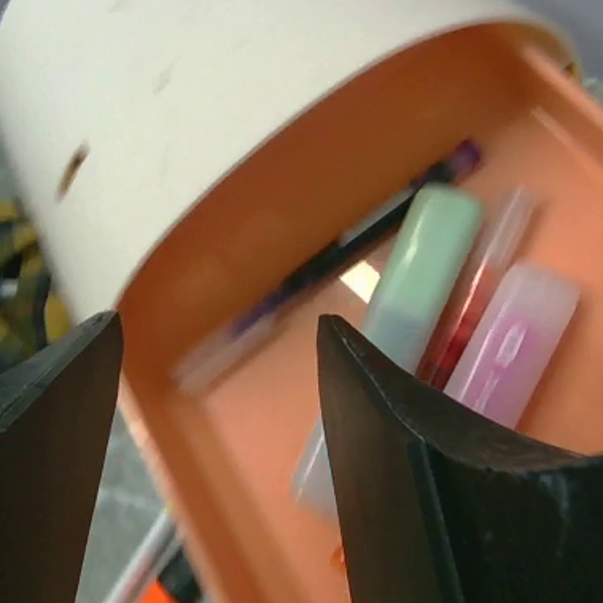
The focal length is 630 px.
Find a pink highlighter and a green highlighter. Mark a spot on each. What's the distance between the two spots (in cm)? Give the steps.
Pink highlighter: pixel (529, 315), depth ~ 19.7 cm
Green highlighter: pixel (433, 245), depth ~ 20.8 cm
Offset in the image plane ~ 3.5 cm
Depth offset = 20.8 - 19.7 = 1.1 cm
Total distance = sqrt(offset in the image plane**2 + depth offset**2) = sqrt(3.5**2 + 1.1**2) = 3.7 cm
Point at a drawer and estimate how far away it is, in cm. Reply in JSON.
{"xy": [210, 97], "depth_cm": 19.3}
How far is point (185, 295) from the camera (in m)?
0.236
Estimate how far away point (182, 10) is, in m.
0.214
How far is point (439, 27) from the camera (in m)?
0.182
